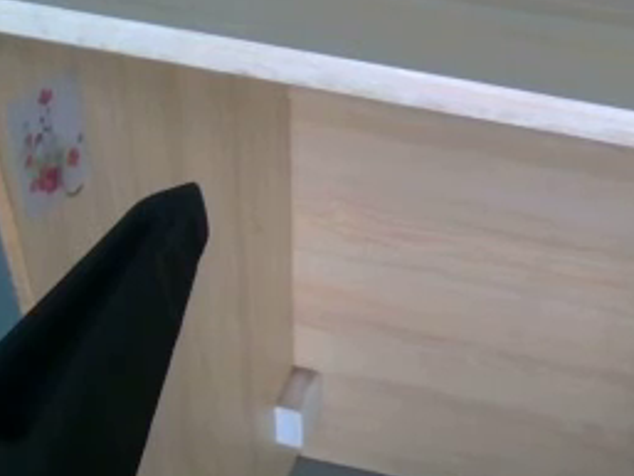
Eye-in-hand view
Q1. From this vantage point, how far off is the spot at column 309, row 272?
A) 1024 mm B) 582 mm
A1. A

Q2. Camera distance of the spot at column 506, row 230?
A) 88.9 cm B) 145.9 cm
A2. A

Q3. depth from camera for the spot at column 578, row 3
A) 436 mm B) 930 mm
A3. A

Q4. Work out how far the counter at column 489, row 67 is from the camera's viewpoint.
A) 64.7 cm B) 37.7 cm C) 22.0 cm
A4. B

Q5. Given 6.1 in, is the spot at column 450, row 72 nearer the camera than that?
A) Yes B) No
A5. B

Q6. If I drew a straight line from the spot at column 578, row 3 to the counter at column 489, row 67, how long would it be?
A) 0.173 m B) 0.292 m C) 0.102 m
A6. C

